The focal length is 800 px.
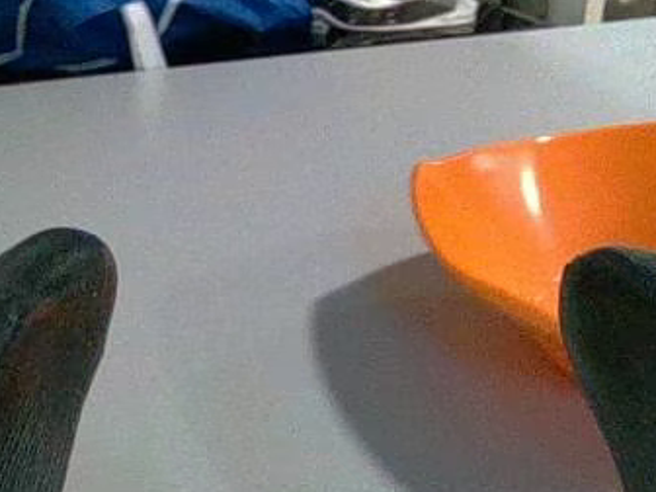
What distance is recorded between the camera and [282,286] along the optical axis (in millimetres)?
367

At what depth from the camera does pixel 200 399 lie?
30.0cm

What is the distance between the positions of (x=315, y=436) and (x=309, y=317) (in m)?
0.073

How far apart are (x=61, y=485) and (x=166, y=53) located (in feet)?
2.142

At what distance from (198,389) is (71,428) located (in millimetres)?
219

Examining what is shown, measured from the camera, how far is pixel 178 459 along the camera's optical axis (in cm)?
27.2

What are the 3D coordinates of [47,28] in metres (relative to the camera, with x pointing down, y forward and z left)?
(-0.188, 0.662, 0.242)

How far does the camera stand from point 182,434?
283 mm

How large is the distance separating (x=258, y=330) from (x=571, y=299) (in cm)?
24.4

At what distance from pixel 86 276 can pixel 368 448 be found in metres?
0.204

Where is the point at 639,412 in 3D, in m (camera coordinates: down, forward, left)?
(0.018, 0.089, -0.033)

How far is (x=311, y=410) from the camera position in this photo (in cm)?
29.5

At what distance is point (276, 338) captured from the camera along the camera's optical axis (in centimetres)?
33.4

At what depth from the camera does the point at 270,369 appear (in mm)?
316

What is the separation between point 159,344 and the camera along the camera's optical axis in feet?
1.081

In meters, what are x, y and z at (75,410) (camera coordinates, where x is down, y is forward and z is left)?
(0.019, 0.091, 0.029)

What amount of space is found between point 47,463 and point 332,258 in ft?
1.011

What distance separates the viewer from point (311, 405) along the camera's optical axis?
29.7cm
